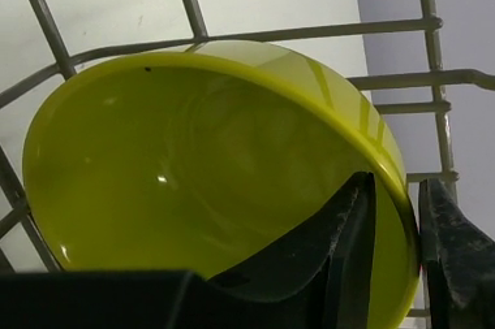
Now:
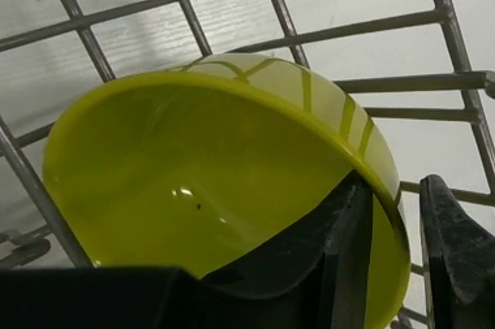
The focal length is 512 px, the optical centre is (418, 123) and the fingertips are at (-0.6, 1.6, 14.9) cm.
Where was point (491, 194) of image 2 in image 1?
[443, 172]
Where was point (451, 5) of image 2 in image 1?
[434, 15]
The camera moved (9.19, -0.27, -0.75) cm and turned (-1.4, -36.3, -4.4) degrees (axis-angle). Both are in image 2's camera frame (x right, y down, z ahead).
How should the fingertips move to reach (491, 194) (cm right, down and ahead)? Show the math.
Match in image 1: (443, 172)
Lens distortion: small
Corrected for the turn = (443, 172) rotated by (1.4, 36.3, 4.4) degrees = (828, 189)
Parallax in x = 828 - 491 = 337 px
Pixels from centre = 828 - 418 = 410 px
Depth = (focal length * move right - pixels from centre * move ahead) / parallax = (512 * 9.19 - 410 * (-0.75)) / 337 = (4705.28 - (-307.5)) / 337 = 5012.78 / 337 = 14.9 cm
Right of the camera = (x - centre x) * depth / focal length = (491 - 418) * 14.9 / 512 = 2.1 cm
Down from the camera = (y - centre y) * depth / focal length = (194 - 123) * 14.9 / 512 = 2.1 cm
From the fingertips = (right, down, depth) - fingertips = (2.1, 2.1, 14.9) - (-0.6, 1.6, 14.9) = (2.7, 0.5, 0.0) cm
If I closed now, would that point be between the fingertips? maybe
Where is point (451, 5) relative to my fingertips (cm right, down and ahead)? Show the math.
Match in image 1: (434, 15)
Lens distortion: small
Corrected for the turn = (434, 15) rotated by (1.4, 36.3, 4.4) degrees = (833, -13)
Parallax in x = 833 - 451 = 382 px
Pixels from centre = 833 - 418 = 415 px
Depth = (focal length * move right - pixels from centre * move ahead) / parallax = (512 * 9.19 - 415 * (-0.75)) / 382 = (4705.28 - (-311.25)) / 382 = 5016.53 / 382 = 13.1 cm
Right of the camera = (x - centre x) * depth / focal length = (451 - 418) * 13.1 / 512 = 0.8 cm
Down from the camera = (y - centre y) * depth / focal length = (5 - 123) * 13.1 / 512 = -3.0 cm
From the fingertips = (right, down, depth) - fingertips = (0.8, -3.0, 13.1) - (-0.6, 1.6, 14.9) = (1.4, -4.6, -1.8) cm
If I closed now, would that point be between the fingertips? no
